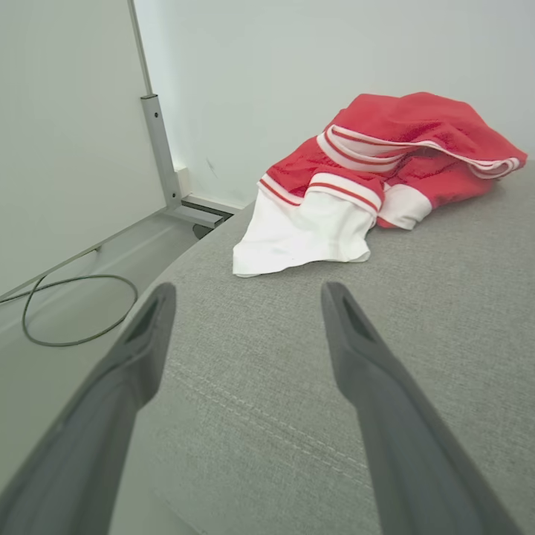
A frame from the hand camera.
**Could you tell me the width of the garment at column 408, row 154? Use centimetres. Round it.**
About 11 cm.

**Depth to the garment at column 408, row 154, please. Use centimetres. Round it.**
About 34 cm.

